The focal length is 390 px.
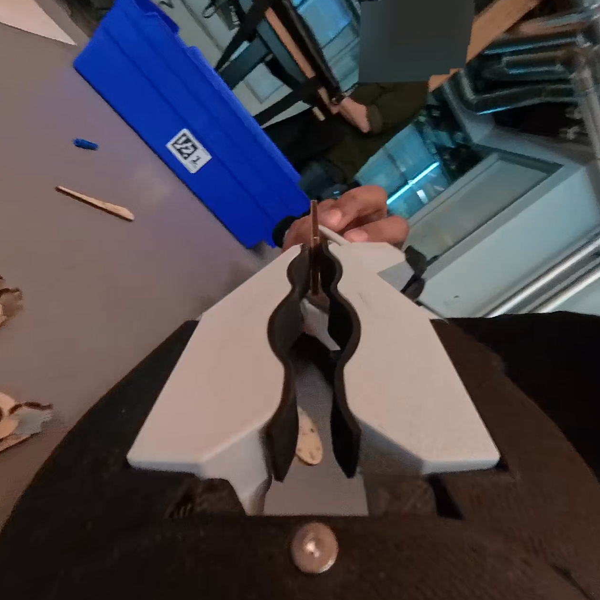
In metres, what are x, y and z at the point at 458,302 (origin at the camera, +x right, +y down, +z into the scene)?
(1.391, 0.007, 3.279)

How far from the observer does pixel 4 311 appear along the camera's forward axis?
6.15 inches

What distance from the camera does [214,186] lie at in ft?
1.504

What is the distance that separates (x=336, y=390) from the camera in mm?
78

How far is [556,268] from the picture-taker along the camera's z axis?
290.1 cm

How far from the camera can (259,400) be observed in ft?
0.250

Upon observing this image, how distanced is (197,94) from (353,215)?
28.4 centimetres

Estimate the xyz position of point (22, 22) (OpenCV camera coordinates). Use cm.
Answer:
(-25.9, -26.3, 36.7)

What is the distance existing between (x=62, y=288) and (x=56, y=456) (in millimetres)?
153

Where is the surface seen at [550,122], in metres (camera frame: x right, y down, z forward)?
(2.266, -1.607, 3.277)

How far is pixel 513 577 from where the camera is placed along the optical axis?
0.048 meters

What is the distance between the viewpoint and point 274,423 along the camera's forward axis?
7.2cm

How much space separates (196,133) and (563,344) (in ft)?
1.399

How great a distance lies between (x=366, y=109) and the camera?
1922mm

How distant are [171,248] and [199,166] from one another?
0.542 feet

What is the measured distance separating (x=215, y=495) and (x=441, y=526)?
33 millimetres

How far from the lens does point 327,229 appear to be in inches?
8.54

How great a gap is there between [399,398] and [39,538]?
61 mm
